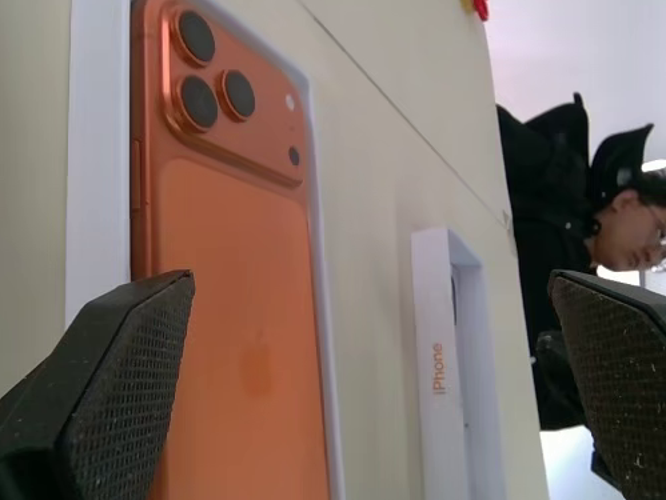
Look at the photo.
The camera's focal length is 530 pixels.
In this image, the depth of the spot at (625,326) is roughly 78 mm.
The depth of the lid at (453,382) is 318 mm.
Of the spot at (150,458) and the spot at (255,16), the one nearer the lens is the spot at (150,458).
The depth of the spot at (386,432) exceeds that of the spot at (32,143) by 148 mm.
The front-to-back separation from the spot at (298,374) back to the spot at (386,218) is 146 mm.
